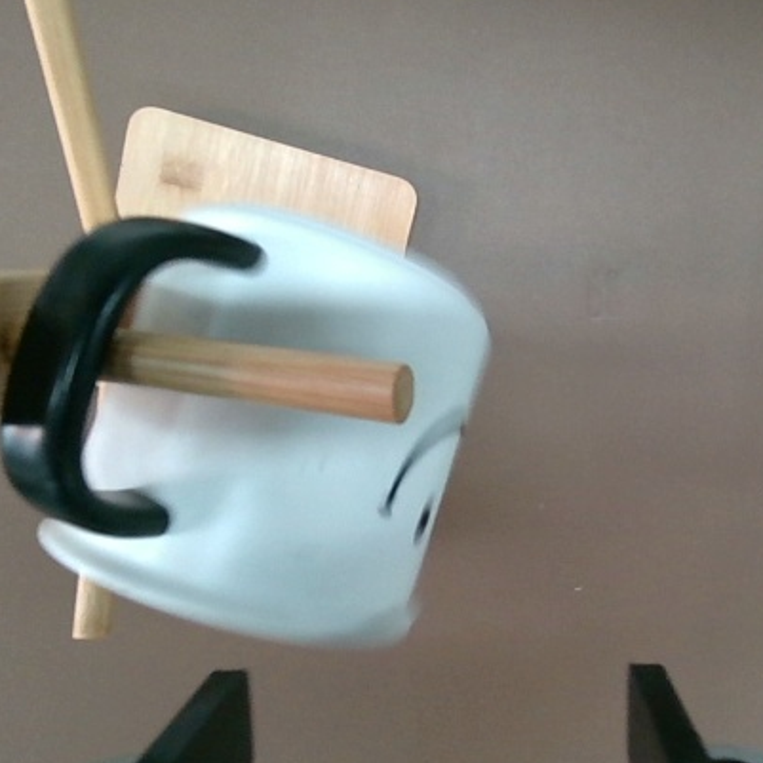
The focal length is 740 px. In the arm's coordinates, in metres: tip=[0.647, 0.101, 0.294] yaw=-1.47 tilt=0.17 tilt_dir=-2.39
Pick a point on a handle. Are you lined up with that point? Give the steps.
Handle: at (84, 299)
Going straight down, the gripper lands at: (422, 410)
Offset right in the picture: about -0.054 m
Offset up in the picture: about 0.090 m
Picture right, in the arm's axes = (cos(yaw), sin(yaw)) = (cos(-1.47), sin(-1.47)) = (0.101, -0.995)
Picture up, in the arm's axes = (-sin(yaw), cos(yaw)) = (0.995, 0.101)
Move = offset right * picture right + offset up * picture up = -0.054 * (0.101, -0.995) + 0.090 * (0.995, 0.101) = (0.084, 0.063) m
Goal = tip + move = (0.647, 0.101) + (0.084, 0.063) = (0.731, 0.164) m
Length of the move = sqrt(0.084^2 + 0.063^2) = 0.105 m
Lined up (within 0.02 m)? 0.105 >= 0.02, so no
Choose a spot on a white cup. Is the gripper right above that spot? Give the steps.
White cup: at (303, 510)
Going straight down, the gripper lands at: (422, 410)
Offset right in the picture: about -0.026 m
Offset up in the picture: about 0.047 m (measured parallel to the ground, though from here the point appears below the landing spot)
Picture right, in the arm's axes = (cos(yaw), sin(yaw)) = (cos(-1.47), sin(-1.47)) = (0.101, -0.995)
Picture up, in the arm's axes = (-sin(yaw), cos(yaw)) = (0.995, 0.101)
Move = offset right * picture right + offset up * picture up = -0.026 * (0.101, -0.995) + 0.047 * (0.995, 0.101) = (0.044, 0.031) m
Goal = tip + move = (0.647, 0.101) + (0.044, 0.031) = (0.691, 0.132) m
Length of the move = sqrt(0.044^2 + 0.031^2) = 0.054 m
Lined up (within 0.02 m)? 0.054 >= 0.02, so no
